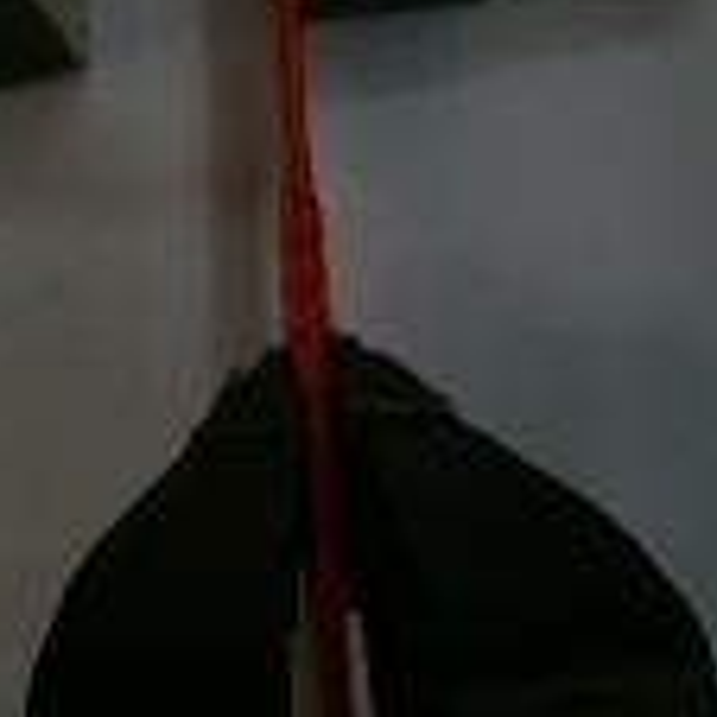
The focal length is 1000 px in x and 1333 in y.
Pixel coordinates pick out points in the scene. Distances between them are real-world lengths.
distance from the point at (117, 498) to the point at (548, 301) is roughly 3 in
distance from the point at (669, 9) to the point at (421, 612) is roughly 4 in
distance from the point at (34, 66) to the point at (460, 364) is roughly 3 in
The point at (548, 301) has a depth from the camera of 6 in.
Weighing the point at (117, 498) against the point at (421, 612) for camera distance, the nearer is the point at (421, 612).
The camera sees the point at (460, 364) at a depth of 6 in.
Judging by eye, the point at (34, 66) is 6 in from the camera.
Judging by eye, the point at (669, 9) is 6 in from the camera.
